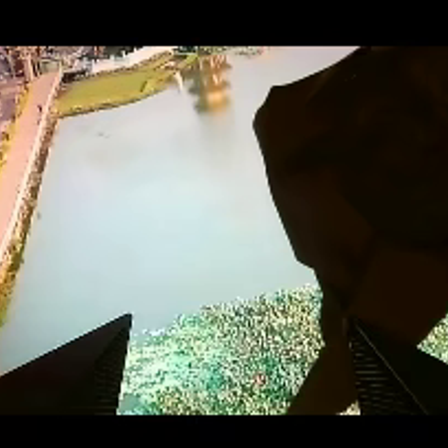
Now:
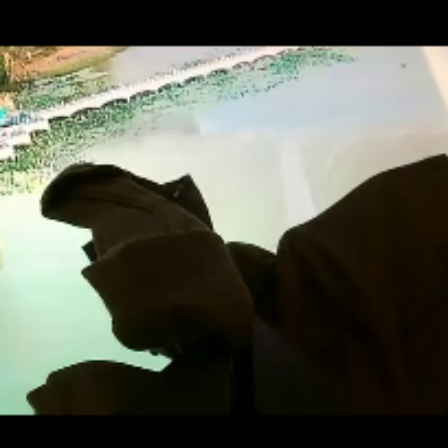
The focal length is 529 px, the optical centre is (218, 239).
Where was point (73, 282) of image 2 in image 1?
[245, 188]
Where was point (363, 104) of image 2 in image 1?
out of view
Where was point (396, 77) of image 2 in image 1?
out of view
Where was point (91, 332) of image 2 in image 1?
[254, 238]
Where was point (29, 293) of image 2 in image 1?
[204, 192]
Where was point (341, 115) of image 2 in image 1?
out of view
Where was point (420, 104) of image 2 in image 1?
out of view
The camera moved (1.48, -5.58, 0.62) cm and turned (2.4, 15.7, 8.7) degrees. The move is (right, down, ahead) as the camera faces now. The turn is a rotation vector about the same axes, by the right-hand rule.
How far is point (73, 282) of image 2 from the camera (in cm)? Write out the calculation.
Same point in image 1: (245, 188)
Lens distortion: small
With the camera's turn undone = (245, 188) rotated by (-2.4, -15.7, -8.7) degrees = (92, 217)
Disparity in y = 217 - 282 = -65 px
Pixels from centre = 217 - 239 = -22 px
Depth = (focal length * move down - pixels from centre * move ahead) / disparity = (529 * (-5.58) - (-22) * 0.62) / (-65) = (-2951.82 - (-13.64)) / (-65) = -2938.18 / (-65) = 45.2 cm
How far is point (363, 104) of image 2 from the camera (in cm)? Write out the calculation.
Same point in image 1: out of view, so can't triangulate
Depth: about 53.9 cm
